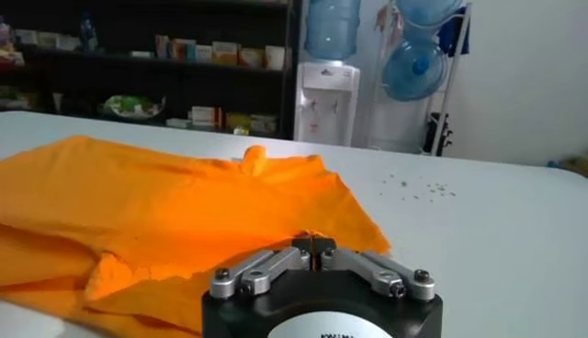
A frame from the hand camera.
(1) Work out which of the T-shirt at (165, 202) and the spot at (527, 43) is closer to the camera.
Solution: The T-shirt at (165, 202).
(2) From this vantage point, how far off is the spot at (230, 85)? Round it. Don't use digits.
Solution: Six feet.
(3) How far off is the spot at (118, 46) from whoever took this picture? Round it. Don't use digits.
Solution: Six feet.
